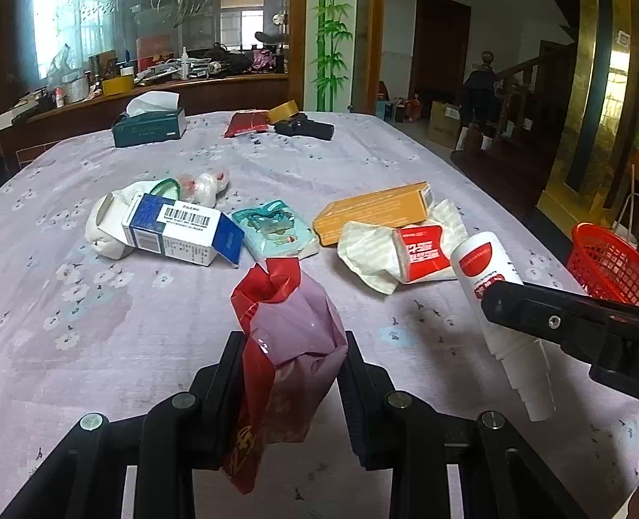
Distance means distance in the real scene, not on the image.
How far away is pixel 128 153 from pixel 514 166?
2.917m

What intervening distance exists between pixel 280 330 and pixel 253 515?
10.4cm

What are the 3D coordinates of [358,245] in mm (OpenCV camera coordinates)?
(28, -10, 228)

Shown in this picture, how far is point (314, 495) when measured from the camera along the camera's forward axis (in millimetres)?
121

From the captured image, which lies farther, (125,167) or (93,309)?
(125,167)

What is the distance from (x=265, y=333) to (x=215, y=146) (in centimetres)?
50.2

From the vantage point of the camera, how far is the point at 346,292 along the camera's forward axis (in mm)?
241

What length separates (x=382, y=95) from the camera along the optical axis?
12.609 ft

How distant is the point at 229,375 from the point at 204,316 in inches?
5.51

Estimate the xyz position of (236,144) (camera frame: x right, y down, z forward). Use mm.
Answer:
(-144, -206, 521)

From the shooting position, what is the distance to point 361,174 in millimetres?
435

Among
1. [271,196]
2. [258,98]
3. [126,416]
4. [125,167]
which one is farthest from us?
[258,98]

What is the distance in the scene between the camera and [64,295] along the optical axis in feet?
0.677

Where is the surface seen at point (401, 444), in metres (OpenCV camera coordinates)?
(0.021, 0.045, 0.067)

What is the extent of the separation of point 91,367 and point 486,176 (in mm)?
3007

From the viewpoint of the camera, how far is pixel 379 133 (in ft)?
2.058

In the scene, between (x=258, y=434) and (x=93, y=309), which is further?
(x=93, y=309)

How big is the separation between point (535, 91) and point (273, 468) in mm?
3784

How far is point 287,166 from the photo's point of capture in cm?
44.2

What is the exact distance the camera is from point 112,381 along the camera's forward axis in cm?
15.7

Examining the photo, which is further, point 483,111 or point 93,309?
point 483,111

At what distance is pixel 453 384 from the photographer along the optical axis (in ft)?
0.582

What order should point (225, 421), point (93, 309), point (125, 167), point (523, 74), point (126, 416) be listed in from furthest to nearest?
point (523, 74) → point (125, 167) → point (93, 309) → point (126, 416) → point (225, 421)
